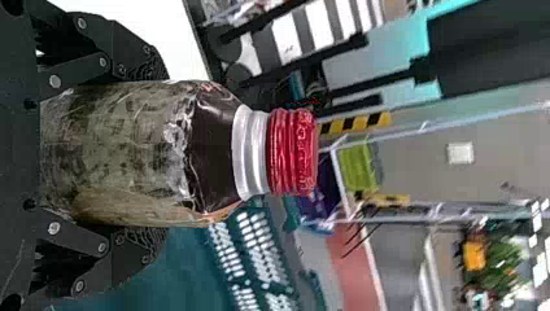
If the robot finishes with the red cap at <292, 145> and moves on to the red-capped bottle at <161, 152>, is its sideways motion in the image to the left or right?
left

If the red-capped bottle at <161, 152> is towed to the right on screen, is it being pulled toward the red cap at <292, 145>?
yes

